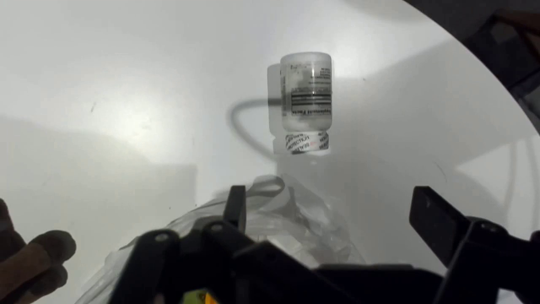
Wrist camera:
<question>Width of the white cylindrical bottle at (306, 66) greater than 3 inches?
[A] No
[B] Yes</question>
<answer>[A]</answer>
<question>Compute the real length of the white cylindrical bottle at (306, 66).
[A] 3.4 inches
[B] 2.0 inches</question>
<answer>[A]</answer>
